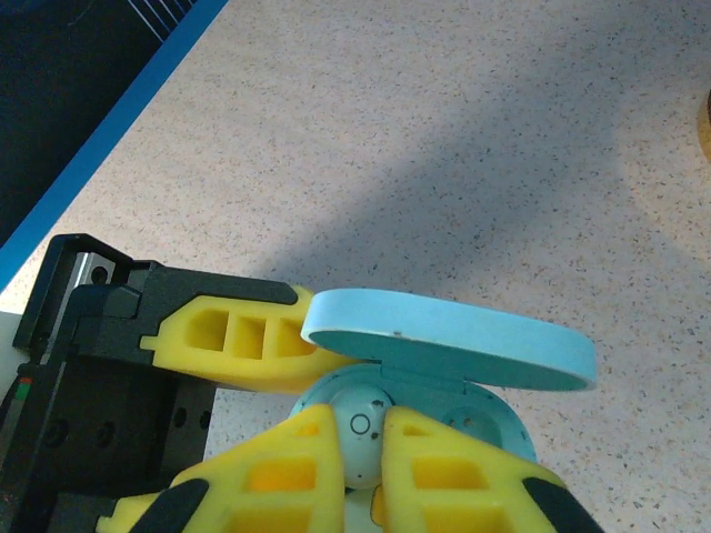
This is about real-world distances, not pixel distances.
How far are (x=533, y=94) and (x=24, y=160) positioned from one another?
1.939 feet

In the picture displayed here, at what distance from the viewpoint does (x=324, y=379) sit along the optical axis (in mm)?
100

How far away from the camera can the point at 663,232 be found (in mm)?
307

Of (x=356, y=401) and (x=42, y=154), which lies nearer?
(x=356, y=401)

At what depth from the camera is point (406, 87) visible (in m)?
0.434

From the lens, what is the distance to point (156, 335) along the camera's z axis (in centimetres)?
11.0

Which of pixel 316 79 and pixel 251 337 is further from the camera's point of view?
pixel 316 79

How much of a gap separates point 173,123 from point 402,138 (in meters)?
0.294

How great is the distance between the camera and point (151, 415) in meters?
0.135

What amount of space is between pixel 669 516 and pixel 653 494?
0.012 m

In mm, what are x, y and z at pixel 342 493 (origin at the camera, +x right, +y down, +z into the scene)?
(-2, 32, 62)

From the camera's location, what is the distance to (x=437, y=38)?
0.448 meters

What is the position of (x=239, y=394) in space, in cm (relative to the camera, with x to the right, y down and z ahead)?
(-9.7, 10.2, 35.7)

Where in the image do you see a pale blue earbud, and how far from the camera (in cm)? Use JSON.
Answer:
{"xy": [358, 422], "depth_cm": 8.9}

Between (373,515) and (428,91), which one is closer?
(373,515)

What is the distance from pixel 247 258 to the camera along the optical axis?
0.409 m

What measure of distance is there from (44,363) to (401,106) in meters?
0.388

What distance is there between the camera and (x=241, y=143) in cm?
47.4
